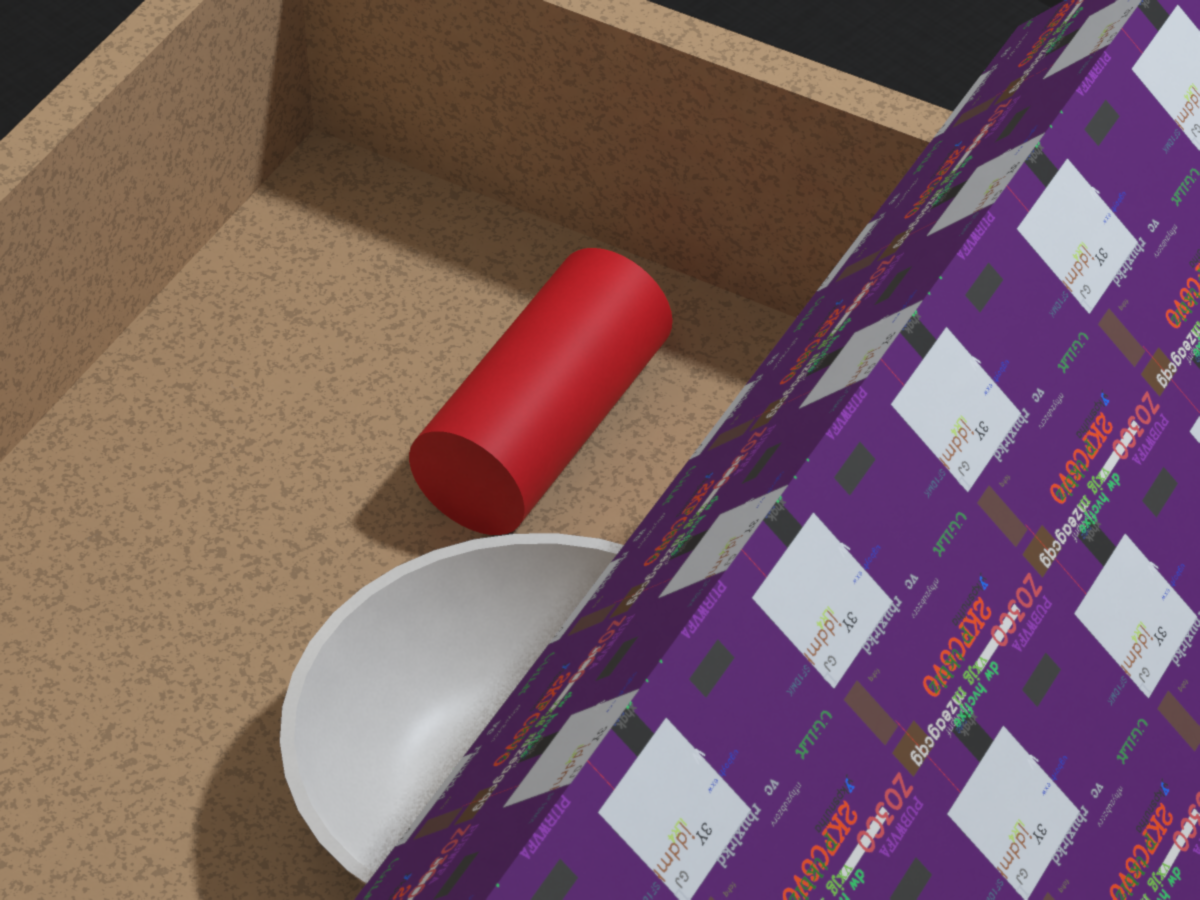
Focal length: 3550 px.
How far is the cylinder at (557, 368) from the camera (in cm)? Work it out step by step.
Real size ~ 7.6 cm
Edge pixels: (443, 512), (639, 267)
Apparent size = sqrt((639 - 443)**2 + (512 - 267)**2) = 314 px
Depth = focal length * real size / apparent size = 3550 * 7.6 / 314 = 85.9 cm
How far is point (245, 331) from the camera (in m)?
0.88
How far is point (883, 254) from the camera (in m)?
0.68
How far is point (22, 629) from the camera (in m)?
0.81
